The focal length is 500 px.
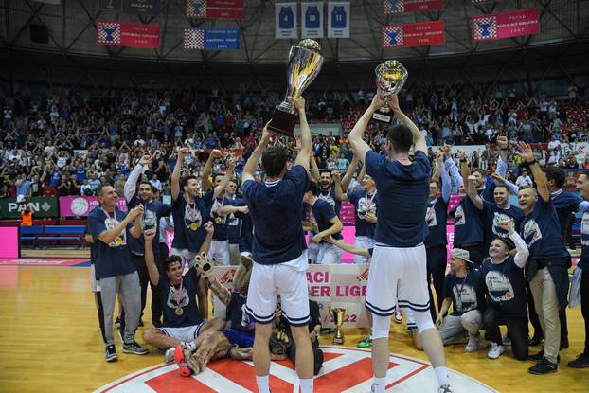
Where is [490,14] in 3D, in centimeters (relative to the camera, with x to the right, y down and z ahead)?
(750, -694, 1898)

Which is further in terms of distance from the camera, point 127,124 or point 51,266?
point 127,124

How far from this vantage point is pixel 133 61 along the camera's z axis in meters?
24.1

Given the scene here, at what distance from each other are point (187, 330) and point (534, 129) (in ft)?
63.5

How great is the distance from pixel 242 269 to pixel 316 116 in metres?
20.5

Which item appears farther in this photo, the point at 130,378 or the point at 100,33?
the point at 100,33

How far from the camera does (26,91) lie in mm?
24891

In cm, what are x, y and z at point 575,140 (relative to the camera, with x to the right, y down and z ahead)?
(1062, -211, 1881)

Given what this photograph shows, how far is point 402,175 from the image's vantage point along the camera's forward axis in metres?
3.82

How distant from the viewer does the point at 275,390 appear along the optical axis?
447cm

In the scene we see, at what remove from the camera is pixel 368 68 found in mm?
25359

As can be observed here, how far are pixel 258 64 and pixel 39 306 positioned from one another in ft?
62.0

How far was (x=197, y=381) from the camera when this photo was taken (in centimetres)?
476

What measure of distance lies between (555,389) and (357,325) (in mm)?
2523

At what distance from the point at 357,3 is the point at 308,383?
72.8 feet

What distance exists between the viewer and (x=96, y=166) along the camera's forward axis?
58.3 feet

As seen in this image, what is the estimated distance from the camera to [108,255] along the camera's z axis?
532cm

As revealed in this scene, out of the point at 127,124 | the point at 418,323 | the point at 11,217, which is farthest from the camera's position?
the point at 127,124

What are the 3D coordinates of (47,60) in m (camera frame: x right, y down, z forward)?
(-11.93, -6.59, 24.05)

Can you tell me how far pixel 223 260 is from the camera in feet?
24.3

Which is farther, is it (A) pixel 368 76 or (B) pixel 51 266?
(A) pixel 368 76

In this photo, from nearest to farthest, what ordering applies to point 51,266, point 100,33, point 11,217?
point 51,266 < point 11,217 < point 100,33

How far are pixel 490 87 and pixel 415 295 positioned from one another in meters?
24.0
